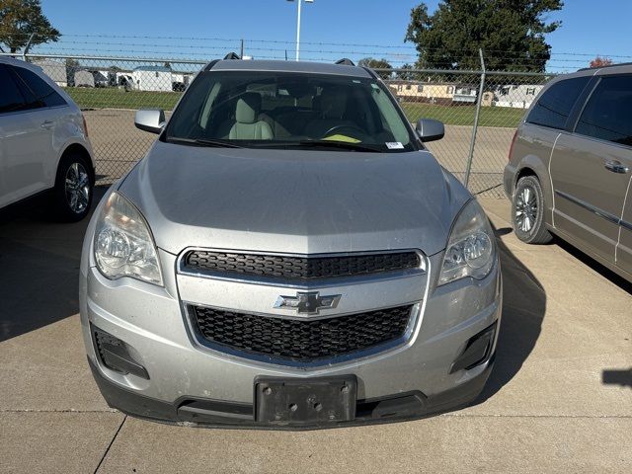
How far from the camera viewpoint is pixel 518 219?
6.00m

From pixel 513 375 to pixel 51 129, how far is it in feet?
15.7

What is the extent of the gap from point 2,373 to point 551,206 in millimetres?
4835

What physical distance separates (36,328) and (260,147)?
197cm

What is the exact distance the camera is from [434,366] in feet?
7.10

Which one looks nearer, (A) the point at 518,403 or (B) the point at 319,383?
(B) the point at 319,383

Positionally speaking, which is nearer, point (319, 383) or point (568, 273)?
point (319, 383)

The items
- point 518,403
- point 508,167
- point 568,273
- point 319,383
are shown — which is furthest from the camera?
point 508,167

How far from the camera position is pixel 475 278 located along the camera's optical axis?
2277 millimetres

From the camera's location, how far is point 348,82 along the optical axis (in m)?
3.85

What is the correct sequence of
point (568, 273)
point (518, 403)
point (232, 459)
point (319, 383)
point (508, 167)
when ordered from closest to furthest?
point (319, 383), point (232, 459), point (518, 403), point (568, 273), point (508, 167)

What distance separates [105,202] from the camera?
2498mm

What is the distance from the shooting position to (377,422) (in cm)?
217

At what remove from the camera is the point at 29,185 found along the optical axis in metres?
4.96

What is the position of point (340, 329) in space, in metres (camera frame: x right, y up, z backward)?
(0.10, -0.37, -2.08)

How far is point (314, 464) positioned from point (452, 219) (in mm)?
1277

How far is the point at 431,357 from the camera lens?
2139 mm

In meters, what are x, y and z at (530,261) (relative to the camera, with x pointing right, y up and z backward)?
(2.16, -0.24, -5.27)

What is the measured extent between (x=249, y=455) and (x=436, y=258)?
126cm

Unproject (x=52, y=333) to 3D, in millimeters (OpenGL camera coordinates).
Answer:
(-1742, -637, -3471)

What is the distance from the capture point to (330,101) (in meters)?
3.67

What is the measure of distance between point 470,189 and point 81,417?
303 inches
